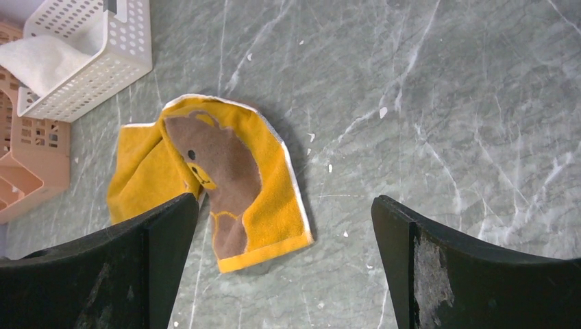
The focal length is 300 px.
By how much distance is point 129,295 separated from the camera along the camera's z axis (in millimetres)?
89

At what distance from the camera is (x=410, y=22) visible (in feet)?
0.933

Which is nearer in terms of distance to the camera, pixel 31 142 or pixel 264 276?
pixel 264 276

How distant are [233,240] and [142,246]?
0.751 feet

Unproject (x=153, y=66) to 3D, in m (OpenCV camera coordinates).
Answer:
(-0.237, -0.161, 0.490)

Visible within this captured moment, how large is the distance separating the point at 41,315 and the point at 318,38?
13.09 inches

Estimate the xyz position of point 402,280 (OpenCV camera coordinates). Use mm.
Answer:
(39, 42, 107)

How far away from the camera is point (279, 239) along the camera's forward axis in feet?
1.001

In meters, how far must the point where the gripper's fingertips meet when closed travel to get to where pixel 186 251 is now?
0.051

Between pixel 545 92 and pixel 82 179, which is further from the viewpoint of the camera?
pixel 82 179

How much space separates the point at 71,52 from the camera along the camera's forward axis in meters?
0.557

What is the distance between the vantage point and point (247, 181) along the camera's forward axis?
33.8 cm

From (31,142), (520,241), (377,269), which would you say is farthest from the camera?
(31,142)

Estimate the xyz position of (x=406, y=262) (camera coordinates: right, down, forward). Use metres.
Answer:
(0.038, 0.034, 0.102)

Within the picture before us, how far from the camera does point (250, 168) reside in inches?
13.44

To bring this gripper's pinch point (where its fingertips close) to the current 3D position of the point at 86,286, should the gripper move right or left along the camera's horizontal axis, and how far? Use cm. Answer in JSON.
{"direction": "left", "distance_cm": 4.5}

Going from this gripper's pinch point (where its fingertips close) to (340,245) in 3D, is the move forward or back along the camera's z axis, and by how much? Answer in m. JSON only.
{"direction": "forward", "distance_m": 0.140}

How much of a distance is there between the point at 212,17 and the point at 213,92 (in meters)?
0.118

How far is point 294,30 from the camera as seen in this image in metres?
0.353

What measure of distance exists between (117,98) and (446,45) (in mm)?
531

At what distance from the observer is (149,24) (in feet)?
1.654

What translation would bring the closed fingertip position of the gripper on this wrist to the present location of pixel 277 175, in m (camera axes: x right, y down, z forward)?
(-0.013, -0.005, 0.162)

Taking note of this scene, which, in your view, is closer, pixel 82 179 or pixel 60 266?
pixel 60 266

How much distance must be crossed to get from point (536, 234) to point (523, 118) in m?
0.088

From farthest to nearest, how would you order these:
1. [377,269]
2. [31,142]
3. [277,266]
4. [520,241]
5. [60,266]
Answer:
[31,142] > [277,266] > [377,269] > [520,241] > [60,266]

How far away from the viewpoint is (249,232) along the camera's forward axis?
310 mm

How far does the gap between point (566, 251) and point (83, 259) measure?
0.280m
